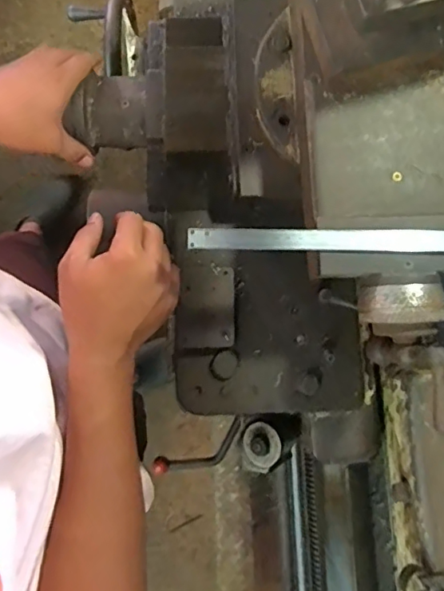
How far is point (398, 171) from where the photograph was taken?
41.6 cm

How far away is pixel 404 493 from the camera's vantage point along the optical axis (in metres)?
0.517

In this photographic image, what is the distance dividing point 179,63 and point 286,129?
150mm

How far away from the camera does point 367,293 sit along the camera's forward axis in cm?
42.5

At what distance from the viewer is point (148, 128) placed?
0.518 metres

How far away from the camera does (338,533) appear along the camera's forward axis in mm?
573

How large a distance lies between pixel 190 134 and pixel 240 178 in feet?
0.269

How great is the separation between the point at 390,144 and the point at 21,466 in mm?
368

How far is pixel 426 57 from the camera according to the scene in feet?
1.315

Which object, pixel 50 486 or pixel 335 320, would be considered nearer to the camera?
pixel 50 486

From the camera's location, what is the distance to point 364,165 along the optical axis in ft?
1.363

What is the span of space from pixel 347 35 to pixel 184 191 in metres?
0.228

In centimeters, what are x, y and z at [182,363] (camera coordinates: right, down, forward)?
(-3.8, 5.8, 53.3)

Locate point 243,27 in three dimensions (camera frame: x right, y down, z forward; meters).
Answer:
(0.022, -0.279, 0.489)

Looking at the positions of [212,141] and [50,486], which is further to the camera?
[212,141]

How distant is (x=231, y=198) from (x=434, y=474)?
1.004 ft

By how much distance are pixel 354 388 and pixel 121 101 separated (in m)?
0.368

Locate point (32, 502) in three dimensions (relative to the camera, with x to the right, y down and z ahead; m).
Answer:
(-0.134, 0.137, 0.410)

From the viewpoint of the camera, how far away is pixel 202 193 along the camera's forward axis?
1.756ft

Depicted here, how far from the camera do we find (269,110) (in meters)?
0.470
